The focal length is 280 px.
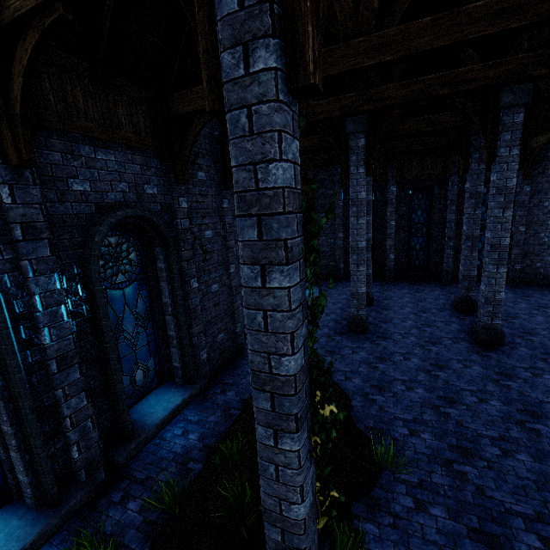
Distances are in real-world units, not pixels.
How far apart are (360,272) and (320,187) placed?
9248mm

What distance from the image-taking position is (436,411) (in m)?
6.07

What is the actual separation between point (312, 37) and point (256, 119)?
64cm

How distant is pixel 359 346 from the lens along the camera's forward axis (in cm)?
914

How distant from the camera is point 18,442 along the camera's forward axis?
12.0ft

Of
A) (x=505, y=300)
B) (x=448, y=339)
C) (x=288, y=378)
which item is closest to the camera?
(x=288, y=378)

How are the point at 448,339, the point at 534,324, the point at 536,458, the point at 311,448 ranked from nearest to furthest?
the point at 311,448, the point at 536,458, the point at 448,339, the point at 534,324

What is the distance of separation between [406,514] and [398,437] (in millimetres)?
1476

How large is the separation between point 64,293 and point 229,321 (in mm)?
4788

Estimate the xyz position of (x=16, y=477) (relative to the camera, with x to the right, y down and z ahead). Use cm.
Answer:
(-369, 289, 393)

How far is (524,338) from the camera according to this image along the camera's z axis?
895 centimetres

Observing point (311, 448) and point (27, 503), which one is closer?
point (311, 448)

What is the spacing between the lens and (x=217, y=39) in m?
2.12

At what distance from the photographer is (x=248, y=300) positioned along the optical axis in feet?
7.88

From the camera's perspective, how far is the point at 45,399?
3.98 metres

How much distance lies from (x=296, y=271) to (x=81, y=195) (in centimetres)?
405

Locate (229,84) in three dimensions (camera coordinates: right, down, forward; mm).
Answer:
(-343, -1418, 2049)

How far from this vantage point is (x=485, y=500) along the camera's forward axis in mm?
4195

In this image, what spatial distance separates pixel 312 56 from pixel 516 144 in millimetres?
8543

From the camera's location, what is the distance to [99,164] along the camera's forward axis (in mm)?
4637

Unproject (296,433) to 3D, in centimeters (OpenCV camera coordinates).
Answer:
(20, 147, 255)

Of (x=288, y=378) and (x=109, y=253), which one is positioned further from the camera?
(x=109, y=253)

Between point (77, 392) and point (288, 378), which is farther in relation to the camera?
point (77, 392)
